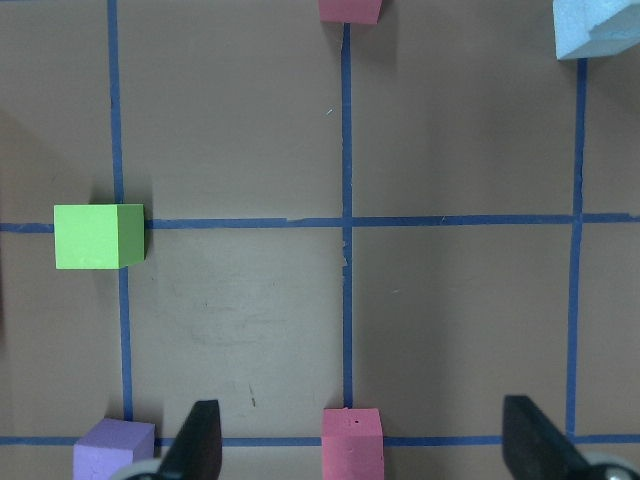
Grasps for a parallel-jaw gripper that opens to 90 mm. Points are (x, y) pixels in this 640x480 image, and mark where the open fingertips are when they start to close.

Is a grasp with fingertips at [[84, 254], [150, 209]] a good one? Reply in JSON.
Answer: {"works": false, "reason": "finger_hits_object"}

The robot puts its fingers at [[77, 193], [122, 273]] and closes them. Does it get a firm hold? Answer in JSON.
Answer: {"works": true}

